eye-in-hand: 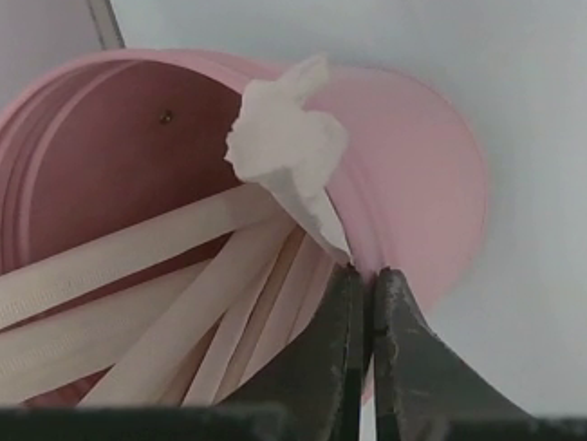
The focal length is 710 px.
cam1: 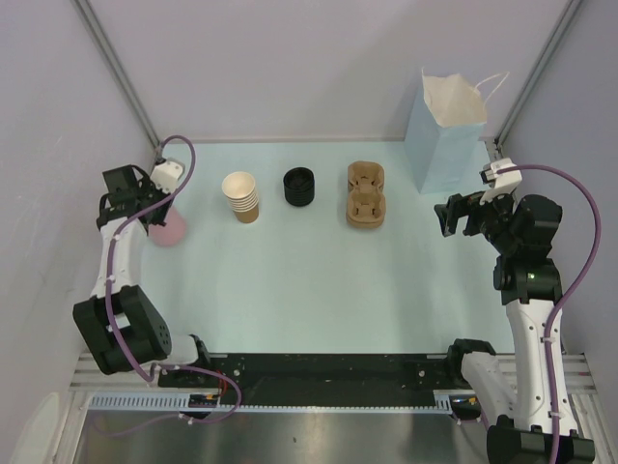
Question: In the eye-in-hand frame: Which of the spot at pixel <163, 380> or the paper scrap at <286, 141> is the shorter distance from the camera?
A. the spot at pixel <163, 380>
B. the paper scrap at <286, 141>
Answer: B

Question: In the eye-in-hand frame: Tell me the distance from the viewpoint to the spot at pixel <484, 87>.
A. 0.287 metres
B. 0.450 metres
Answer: A

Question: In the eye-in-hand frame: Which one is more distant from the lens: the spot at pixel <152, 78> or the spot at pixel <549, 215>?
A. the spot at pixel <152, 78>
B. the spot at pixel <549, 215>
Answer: B

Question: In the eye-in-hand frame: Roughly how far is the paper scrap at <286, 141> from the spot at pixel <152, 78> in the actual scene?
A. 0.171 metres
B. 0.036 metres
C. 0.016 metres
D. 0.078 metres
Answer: D

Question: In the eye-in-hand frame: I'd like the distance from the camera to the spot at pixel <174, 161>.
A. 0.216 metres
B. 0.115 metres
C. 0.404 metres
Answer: A

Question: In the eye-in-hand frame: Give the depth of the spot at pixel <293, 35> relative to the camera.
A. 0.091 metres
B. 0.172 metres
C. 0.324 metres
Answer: C

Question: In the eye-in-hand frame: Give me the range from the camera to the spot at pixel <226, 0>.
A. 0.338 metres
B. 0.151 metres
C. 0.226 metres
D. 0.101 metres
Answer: A

